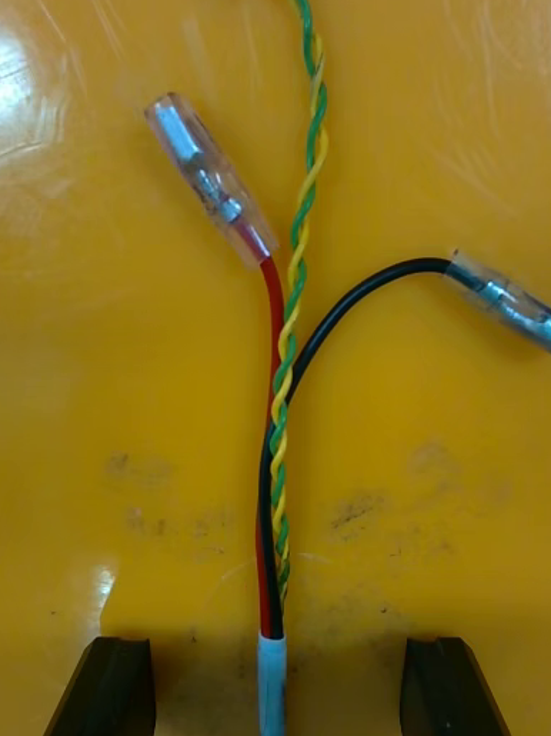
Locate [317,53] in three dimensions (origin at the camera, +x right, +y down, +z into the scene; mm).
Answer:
(5, -40, 72)

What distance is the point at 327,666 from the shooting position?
0.329 ft

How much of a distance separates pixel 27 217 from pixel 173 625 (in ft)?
0.235

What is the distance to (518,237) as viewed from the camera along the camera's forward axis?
0.078 meters

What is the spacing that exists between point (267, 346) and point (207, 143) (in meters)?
0.029

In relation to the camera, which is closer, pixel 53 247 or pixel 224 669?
pixel 53 247

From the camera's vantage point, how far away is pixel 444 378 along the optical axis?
84 millimetres

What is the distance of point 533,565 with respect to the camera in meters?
0.093

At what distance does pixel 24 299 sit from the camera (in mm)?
83

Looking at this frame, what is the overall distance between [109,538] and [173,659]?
27 millimetres

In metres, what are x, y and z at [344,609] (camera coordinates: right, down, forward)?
(0.012, 0.042, 0.097)

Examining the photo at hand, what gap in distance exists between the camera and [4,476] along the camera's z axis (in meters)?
0.092

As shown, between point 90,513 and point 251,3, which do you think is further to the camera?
point 90,513

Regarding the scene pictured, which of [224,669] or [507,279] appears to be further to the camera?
[224,669]

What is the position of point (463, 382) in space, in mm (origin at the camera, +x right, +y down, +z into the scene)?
(28, 2, 84)

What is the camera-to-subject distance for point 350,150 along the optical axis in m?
0.076

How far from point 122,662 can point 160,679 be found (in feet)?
0.048

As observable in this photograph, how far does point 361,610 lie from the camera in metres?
0.097

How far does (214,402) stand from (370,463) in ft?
0.086

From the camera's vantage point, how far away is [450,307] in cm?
8.1

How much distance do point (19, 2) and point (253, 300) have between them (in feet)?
0.158
